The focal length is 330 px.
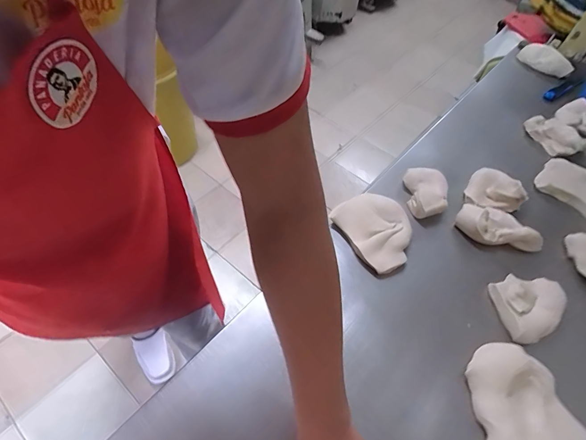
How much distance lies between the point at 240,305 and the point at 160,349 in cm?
34.5

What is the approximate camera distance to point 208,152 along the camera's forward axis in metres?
1.459

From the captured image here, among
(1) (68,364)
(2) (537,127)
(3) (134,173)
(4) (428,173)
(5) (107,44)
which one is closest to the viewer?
(5) (107,44)

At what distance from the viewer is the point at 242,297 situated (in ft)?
4.660

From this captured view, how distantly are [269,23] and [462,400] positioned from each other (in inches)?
21.60

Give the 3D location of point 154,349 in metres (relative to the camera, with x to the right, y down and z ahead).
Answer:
(-0.503, 0.470, 1.212)

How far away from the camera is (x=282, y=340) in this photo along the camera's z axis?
36.5cm

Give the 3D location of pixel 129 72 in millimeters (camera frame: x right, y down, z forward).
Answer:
(-114, -103, 234)

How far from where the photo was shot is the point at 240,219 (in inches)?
57.03

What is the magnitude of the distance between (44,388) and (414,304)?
1.401m

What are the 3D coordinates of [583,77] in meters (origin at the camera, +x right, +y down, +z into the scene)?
(0.931, -0.455, 1.066)

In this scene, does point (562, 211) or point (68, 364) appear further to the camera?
point (68, 364)

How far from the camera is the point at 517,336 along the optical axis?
544 mm

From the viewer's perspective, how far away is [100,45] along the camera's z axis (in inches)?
8.19

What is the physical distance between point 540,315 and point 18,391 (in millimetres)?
1613

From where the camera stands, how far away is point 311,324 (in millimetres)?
345

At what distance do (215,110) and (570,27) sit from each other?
162.4 cm

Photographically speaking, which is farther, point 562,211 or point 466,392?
point 562,211

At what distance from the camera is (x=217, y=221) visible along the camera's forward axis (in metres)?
1.455

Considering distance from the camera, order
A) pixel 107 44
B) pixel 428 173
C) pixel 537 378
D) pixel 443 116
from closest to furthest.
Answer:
pixel 107 44 < pixel 537 378 < pixel 428 173 < pixel 443 116

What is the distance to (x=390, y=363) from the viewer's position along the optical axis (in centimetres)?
54.4

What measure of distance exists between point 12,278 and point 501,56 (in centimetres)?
180.8
